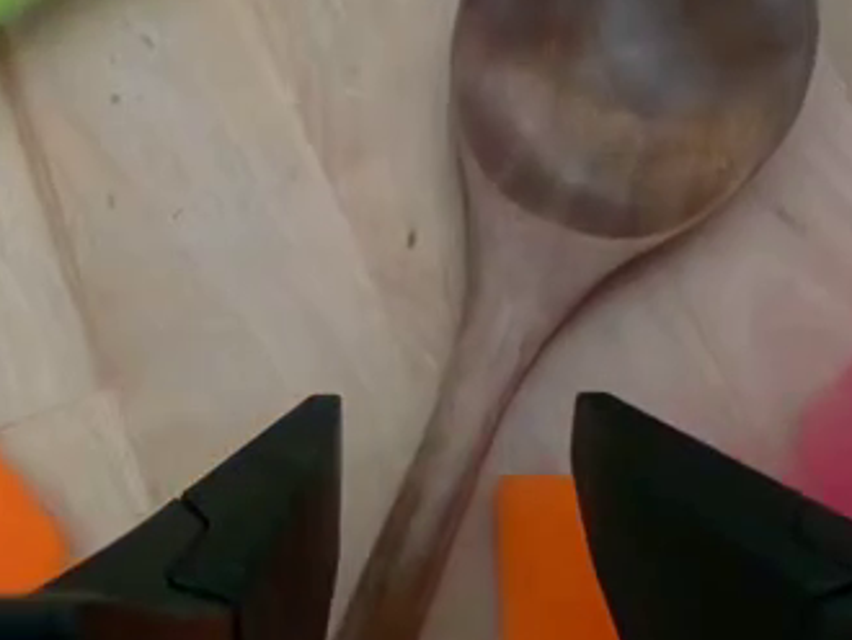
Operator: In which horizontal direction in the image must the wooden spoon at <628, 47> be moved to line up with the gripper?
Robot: left
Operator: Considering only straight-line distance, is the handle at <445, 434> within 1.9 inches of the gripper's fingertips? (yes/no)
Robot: yes
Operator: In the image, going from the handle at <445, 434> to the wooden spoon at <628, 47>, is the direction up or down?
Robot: up
